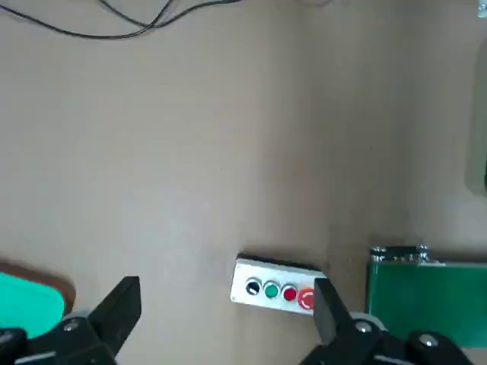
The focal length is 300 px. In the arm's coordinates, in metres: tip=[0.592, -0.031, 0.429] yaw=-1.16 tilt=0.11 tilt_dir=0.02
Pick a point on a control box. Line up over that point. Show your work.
Control box: at (275, 287)
Going straight down, the gripper lands at: (235, 206)
Error right in the image ≈ 0.071 m
Error up in the image ≈ -0.138 m
Image right, in the arm's axes = (cos(yaw), sin(yaw)) = (cos(-1.16), sin(-1.16)) = (0.399, -0.917)
Image up, in the arm's axes = (-sin(yaw), cos(yaw)) = (0.917, 0.399)
Move = error right × image right + error up × image up = 0.071 × (0.399, -0.917) + (-0.138) × (0.917, 0.399) = (-0.098, -0.120) m
Target = tip + move = (0.592, -0.031) + (-0.098, -0.120) = (0.494, -0.151) m
Distance to move = √((-0.098)² + (-0.120)²) = 0.155 m
Lined up already (within 0.02 m)? 0.155 ≥ 0.02, so no
